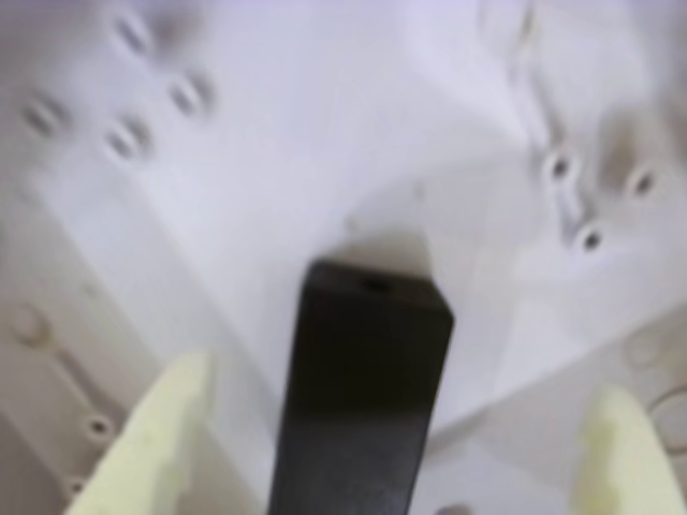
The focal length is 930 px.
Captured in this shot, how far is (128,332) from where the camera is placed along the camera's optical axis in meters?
0.136

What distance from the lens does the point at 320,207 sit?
0.124 m

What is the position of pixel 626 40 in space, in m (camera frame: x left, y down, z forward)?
(-0.033, -0.025, 0.111)

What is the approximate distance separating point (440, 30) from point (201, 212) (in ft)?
0.132

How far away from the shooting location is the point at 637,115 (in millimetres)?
115

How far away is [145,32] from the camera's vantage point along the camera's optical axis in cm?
11.9

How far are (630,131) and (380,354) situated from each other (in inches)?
1.64

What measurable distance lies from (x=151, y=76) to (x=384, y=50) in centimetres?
3.1

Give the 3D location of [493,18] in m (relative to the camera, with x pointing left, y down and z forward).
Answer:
(-0.018, -0.028, 0.113)

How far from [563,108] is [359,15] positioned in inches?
1.09

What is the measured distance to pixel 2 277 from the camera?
0.446 ft

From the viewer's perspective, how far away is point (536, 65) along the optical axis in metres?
0.114

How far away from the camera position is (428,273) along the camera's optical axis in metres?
0.126

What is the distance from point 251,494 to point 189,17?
0.239ft

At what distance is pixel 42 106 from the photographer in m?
0.125

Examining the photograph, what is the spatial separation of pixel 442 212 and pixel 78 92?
0.166 ft

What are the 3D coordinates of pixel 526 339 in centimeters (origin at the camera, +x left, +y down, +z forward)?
(-2.5, 1.3, 12.8)

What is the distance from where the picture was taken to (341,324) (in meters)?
0.116
